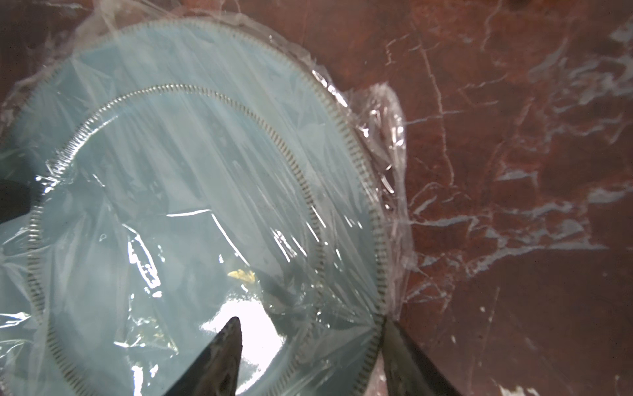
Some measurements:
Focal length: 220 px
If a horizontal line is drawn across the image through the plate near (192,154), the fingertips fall below it.
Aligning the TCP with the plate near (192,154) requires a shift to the left.
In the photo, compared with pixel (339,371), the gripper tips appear higher.
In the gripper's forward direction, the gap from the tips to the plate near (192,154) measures 51 millimeters.
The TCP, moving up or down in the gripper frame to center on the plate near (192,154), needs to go 55 millimeters up.
